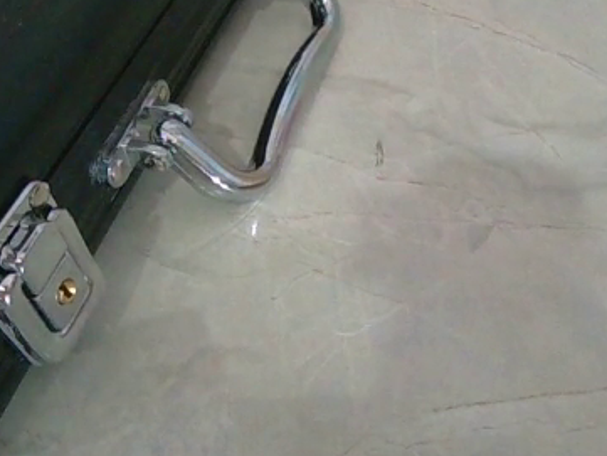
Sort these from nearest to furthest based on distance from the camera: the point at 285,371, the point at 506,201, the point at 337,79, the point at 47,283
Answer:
the point at 47,283
the point at 285,371
the point at 506,201
the point at 337,79

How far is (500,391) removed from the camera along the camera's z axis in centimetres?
16.2

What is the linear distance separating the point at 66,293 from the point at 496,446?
0.104 metres

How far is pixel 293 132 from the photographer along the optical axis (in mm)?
215

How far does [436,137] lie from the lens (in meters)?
0.211

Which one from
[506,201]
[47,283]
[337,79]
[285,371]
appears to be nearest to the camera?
[47,283]

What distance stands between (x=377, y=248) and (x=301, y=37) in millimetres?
95

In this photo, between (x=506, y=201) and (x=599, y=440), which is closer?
(x=599, y=440)

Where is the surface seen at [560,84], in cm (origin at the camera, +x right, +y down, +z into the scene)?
(8.9, -4.9, 22.3)

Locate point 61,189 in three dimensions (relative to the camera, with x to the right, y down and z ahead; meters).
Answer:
(-0.055, -0.009, 0.151)

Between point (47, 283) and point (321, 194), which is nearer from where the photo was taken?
point (47, 283)

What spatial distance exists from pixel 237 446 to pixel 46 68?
0.096 meters

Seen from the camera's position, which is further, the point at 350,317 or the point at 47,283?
the point at 350,317

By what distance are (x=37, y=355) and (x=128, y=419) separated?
0.088ft

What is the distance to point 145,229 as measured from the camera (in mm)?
194

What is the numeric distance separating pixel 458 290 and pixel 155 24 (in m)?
0.109

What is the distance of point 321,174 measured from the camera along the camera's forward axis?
204mm

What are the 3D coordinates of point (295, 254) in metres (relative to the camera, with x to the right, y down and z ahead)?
(-0.002, 0.007, 0.187)

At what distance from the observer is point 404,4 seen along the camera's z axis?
25.3 cm

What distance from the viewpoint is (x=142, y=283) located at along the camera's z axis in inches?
7.23

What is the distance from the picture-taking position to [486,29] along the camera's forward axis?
0.796 feet

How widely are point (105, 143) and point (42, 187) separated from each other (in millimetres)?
29

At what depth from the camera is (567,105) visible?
21.7 cm
